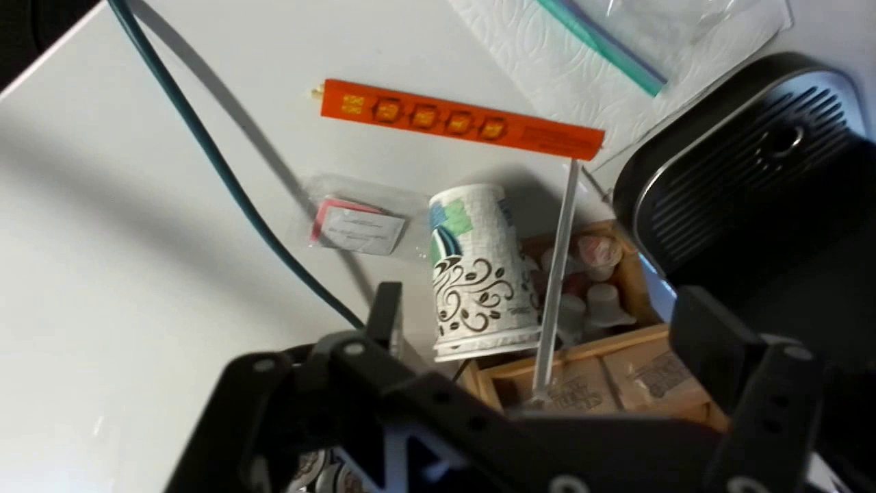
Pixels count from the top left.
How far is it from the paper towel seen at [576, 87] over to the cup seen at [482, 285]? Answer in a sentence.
The paper towel seen at [576, 87] and the cup seen at [482, 285] are 16.7 centimetres apart.
